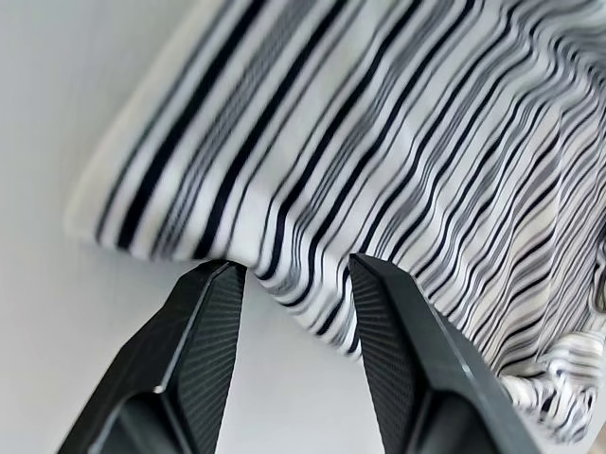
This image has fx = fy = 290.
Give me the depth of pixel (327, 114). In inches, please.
3.6 inches
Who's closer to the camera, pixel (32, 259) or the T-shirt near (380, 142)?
pixel (32, 259)
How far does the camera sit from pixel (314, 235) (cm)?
10.5 centimeters
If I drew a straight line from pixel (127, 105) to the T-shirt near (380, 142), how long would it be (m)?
0.079 meters
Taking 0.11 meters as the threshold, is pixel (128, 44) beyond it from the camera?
no
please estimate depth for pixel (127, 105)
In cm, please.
6.9 centimeters
